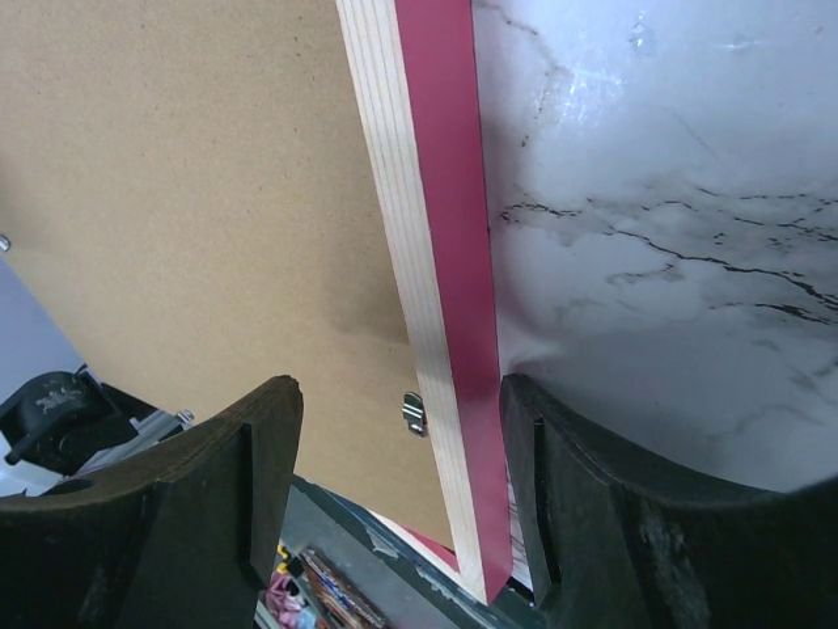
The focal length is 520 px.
1. Please identify whether the small metal clip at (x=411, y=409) or the brown board at (x=190, y=219) is closer to the gripper's fingertips.
small metal clip
2. In camera depth, does carrying the brown board at (x=190, y=219) to the pink bar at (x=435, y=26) take it farther from the lens or closer to the lens?
closer
3. With respect to the image's vertical axis, is the pink bar displaced down or up from the brown board at (x=190, y=219)?
up
4. If the brown board at (x=190, y=219) stays put, which way does the pink bar go to reach it, right or left?
left
